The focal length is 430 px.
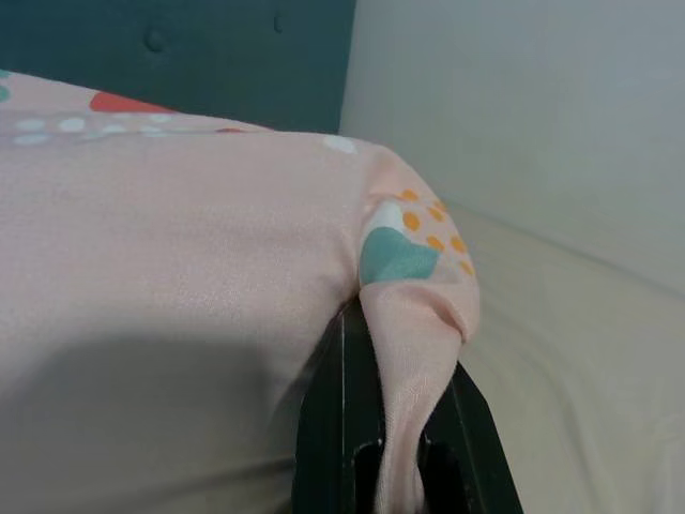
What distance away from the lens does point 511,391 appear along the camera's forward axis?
0.551m

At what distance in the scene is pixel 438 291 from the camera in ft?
0.291

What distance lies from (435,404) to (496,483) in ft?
0.044

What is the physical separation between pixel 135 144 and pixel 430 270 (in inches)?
2.83

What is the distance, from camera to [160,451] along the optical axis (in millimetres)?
79

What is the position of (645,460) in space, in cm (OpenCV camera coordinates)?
(35.0, 23.9, 50.7)

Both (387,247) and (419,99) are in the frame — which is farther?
(419,99)

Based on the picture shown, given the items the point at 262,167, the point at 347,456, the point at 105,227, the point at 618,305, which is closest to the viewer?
the point at 347,456

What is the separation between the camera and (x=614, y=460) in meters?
0.497

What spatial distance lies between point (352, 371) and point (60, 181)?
0.221ft

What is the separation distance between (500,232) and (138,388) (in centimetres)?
87.2

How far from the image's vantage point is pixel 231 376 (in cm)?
8.4

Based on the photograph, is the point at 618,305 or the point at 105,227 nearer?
the point at 105,227

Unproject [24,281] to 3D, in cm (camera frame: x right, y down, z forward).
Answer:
(-5.6, 0.5, 7.6)

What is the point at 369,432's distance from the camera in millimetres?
64

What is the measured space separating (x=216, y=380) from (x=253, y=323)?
13 mm

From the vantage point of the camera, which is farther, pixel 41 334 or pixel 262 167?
pixel 262 167

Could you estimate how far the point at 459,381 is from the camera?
7.4 centimetres

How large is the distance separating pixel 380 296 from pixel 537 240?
33.71 inches

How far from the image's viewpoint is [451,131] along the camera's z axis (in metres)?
0.823

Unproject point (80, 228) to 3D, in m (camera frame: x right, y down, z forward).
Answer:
(-0.050, -0.005, 0.083)

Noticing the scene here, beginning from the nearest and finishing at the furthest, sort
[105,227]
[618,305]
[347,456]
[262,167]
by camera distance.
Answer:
[347,456] → [105,227] → [262,167] → [618,305]

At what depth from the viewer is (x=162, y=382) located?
8.0 cm
